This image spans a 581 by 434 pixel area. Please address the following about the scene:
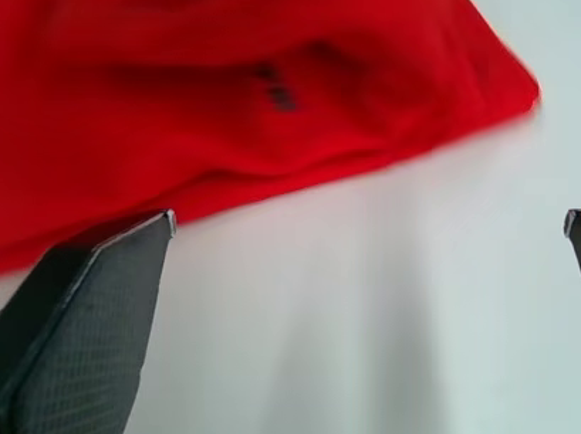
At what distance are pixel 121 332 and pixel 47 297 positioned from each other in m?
0.01

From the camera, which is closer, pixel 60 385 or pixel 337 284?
pixel 60 385

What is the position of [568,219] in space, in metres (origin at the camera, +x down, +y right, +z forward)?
(0.001, 0.055, 0.106)

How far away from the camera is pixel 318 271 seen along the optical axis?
14.7 centimetres

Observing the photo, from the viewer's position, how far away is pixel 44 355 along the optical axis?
0.06 metres

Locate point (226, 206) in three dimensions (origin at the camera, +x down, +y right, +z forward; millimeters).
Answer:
(-3, -17, 159)

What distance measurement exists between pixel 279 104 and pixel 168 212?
0.07 metres

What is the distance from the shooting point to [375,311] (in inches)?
5.67

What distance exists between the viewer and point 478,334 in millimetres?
143

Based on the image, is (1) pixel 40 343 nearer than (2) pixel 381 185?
Yes

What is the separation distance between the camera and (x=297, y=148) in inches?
6.38

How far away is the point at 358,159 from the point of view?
167mm

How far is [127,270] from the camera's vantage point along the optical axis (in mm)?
84

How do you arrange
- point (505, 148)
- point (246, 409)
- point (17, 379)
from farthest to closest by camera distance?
1. point (505, 148)
2. point (246, 409)
3. point (17, 379)

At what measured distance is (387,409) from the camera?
0.434 ft

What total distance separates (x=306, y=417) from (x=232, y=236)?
48mm

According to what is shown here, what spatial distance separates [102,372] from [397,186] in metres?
0.11

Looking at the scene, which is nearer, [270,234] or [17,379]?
[17,379]

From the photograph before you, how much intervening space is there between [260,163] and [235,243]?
2.6 centimetres

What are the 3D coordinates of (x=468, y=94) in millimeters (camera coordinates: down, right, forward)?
(-39, 56, 171)

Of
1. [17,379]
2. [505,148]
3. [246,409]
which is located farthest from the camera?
[505,148]

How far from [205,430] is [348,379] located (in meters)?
0.04

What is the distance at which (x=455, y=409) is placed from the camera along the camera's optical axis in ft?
0.44
